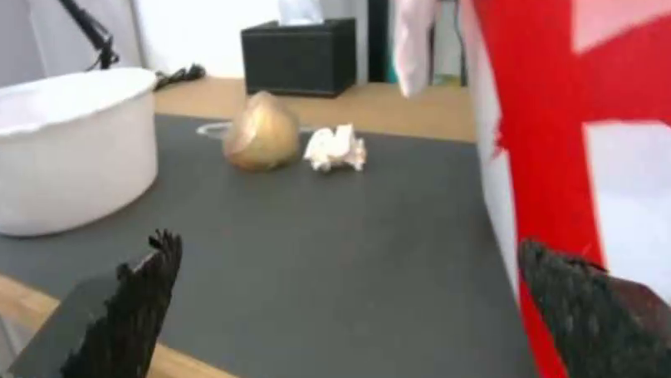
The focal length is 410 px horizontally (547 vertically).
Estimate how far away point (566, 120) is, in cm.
15.8
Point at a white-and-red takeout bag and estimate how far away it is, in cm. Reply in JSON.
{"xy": [605, 131], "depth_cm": 14.5}
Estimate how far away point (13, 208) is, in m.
0.398
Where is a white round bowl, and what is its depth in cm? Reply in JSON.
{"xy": [45, 149], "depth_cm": 37.6}
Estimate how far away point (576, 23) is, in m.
0.146
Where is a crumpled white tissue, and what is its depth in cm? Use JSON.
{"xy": [337, 149], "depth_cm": 47.4}
